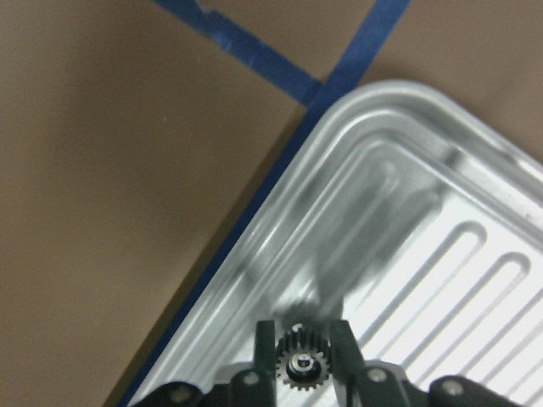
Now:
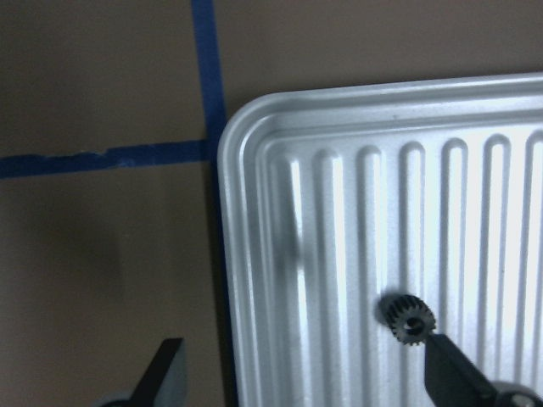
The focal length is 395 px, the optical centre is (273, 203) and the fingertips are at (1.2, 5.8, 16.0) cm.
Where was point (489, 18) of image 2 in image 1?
out of view
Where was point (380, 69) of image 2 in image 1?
out of view
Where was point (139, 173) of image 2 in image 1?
[226, 62]
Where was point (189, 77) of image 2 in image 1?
[360, 3]
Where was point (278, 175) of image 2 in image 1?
[365, 182]
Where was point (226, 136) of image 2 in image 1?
[350, 99]
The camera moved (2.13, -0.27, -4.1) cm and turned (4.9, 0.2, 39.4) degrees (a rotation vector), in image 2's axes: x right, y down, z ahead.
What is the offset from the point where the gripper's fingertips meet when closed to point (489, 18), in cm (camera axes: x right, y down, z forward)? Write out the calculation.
Same point in image 1: out of view, so can't triangulate
Estimated depth: about 17.7 cm
Right of the camera = (x - centre x) * depth / focal length = (489 - 273) * 17.7 / 395 = 9.7 cm
Down from the camera = (y - centre y) * depth / focal length = (18 - 203) * 17.7 / 395 = -8.3 cm
From the fingertips = (right, down, depth) - fingertips = (9.7, -8.3, 17.7) - (1.2, 5.8, 16.0) = (8.5, -14.1, 1.7) cm
Between the fingers? no
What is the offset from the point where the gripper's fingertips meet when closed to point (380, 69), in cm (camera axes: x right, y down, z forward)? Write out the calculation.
Same point in image 1: out of view, so can't triangulate
Estimated depth: about 18.0 cm
Right of the camera = (x - centre x) * depth / focal length = (380 - 273) * 18.0 / 395 = 4.9 cm
Down from the camera = (y - centre y) * depth / focal length = (69 - 203) * 18.0 / 395 = -6.1 cm
From the fingertips = (right, down, depth) - fingertips = (4.9, -6.1, 18.0) - (1.2, 5.8, 16.0) = (3.7, -11.9, 2.0) cm
Between the fingers? no
